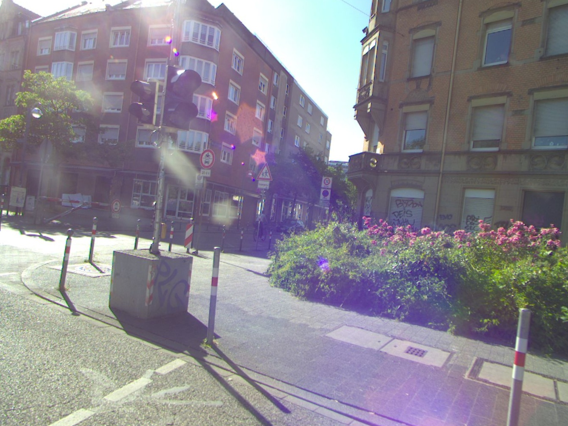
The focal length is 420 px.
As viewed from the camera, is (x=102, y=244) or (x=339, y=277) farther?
(x=102, y=244)

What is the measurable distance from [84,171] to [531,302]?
113 feet

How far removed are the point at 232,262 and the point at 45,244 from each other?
514cm

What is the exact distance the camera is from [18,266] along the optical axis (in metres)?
7.68

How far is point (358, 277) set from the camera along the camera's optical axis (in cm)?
752

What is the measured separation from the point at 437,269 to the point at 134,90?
215 inches

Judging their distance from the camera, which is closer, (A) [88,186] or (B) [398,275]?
(B) [398,275]

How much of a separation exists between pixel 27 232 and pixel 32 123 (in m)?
9.41

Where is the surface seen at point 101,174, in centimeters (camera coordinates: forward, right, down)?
(3319, -1453, -295)

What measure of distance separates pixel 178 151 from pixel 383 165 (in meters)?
16.1

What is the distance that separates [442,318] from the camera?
6.63 m

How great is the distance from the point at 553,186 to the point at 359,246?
32.2ft

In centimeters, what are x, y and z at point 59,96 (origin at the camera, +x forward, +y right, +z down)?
(2252, -1216, -608)

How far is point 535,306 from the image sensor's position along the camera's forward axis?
20.8 ft

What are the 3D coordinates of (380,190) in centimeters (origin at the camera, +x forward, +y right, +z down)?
(2050, 467, -106)

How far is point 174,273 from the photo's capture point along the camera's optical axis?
5526mm

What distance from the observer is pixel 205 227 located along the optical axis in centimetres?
3178

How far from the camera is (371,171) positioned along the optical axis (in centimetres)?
2068

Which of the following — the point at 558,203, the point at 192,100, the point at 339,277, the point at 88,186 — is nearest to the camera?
the point at 192,100

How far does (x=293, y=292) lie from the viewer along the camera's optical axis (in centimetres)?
791

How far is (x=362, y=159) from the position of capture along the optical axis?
21.1 metres

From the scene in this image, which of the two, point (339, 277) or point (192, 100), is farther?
point (339, 277)

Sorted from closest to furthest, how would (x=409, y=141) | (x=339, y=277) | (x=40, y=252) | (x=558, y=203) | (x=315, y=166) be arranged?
(x=339, y=277) < (x=40, y=252) < (x=558, y=203) < (x=409, y=141) < (x=315, y=166)
